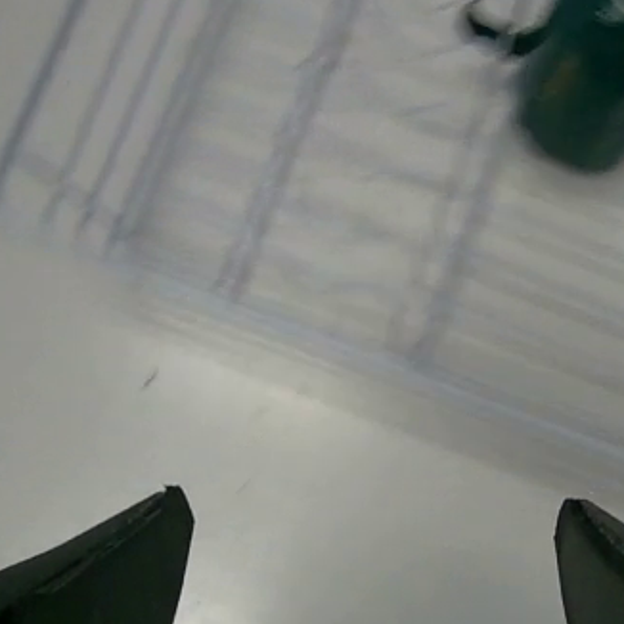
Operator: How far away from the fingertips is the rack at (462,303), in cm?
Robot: The straight-line distance between the gripper tips and the rack at (462,303) is 29.5 centimetres.
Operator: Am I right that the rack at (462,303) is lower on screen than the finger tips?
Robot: No.
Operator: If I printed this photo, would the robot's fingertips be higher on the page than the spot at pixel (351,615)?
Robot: Yes.
